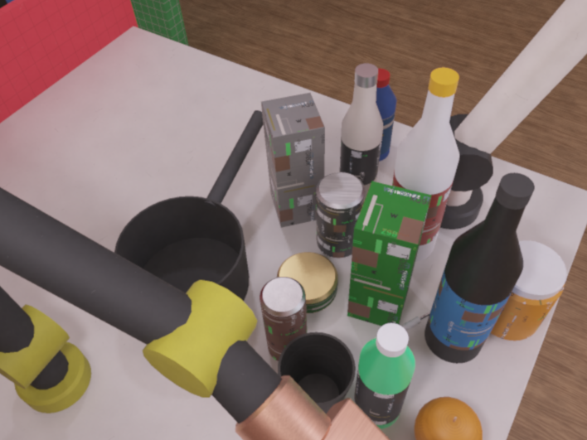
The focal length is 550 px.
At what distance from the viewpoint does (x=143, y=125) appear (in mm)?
1015

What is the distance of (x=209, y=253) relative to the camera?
0.823 meters

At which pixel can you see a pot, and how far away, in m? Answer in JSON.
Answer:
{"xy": [195, 232], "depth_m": 0.832}

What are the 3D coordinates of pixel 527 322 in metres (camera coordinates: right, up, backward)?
(0.291, -0.128, -0.675)

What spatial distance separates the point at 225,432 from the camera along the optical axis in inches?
26.02

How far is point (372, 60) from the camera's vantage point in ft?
7.445

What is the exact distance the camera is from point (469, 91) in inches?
83.65

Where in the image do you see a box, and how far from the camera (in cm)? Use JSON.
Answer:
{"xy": [385, 252], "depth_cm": 61.1}

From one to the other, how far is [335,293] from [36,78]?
73.2 centimetres

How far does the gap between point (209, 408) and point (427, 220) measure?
14.58 inches

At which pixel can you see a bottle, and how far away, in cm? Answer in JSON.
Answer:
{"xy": [479, 276], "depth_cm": 55.7}

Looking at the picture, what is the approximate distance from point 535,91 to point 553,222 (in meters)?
0.271

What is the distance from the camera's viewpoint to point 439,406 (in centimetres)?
60.6

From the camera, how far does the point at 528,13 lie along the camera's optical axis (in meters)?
2.445

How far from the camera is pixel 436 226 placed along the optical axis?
75.3 cm

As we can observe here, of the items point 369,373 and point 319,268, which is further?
point 319,268

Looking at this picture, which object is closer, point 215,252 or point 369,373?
point 369,373

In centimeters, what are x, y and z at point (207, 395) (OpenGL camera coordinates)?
(-6.8, -13.9, -43.2)

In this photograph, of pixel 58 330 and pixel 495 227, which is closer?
pixel 495 227

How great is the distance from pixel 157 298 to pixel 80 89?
0.801 metres
